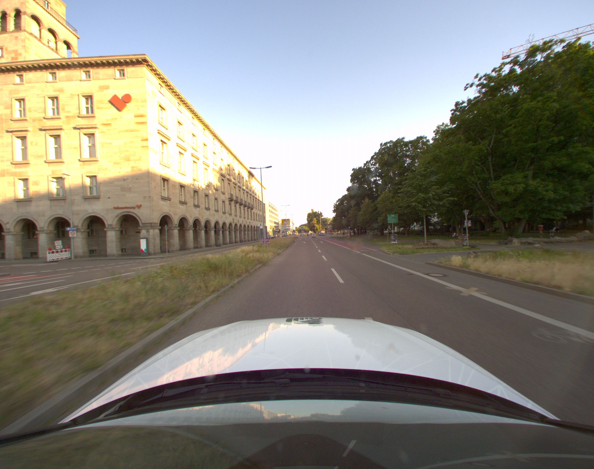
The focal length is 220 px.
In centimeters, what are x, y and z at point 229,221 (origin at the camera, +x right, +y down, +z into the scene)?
(-1501, -247, 4654)

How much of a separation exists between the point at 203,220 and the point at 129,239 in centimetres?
1024

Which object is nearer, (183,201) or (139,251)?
(139,251)

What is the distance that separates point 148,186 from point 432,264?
26024 millimetres

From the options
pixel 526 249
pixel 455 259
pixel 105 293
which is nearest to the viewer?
pixel 105 293

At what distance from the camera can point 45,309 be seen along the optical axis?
423cm

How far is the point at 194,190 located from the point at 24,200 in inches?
644

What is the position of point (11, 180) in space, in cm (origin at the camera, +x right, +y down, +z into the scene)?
(-3035, -549, 2326)

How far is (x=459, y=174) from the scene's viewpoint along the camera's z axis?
18.4m

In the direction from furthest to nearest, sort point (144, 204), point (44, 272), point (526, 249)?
point (144, 204) > point (44, 272) > point (526, 249)

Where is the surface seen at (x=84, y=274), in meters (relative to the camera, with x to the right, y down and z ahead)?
(-11.16, 2.11, 11.46)

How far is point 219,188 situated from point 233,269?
37864 millimetres

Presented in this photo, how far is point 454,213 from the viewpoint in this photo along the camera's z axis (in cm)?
2551

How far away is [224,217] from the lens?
44.0m

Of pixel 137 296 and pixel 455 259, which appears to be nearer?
pixel 137 296

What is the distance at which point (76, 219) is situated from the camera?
23150mm

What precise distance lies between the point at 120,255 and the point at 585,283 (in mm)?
31809

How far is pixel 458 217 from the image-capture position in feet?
83.1

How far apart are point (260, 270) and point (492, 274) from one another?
27.7 feet

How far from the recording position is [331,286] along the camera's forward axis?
6.59 meters

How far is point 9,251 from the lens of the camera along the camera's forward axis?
23.3m

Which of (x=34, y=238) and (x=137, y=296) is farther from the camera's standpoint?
(x=34, y=238)

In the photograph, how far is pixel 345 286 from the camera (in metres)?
6.53
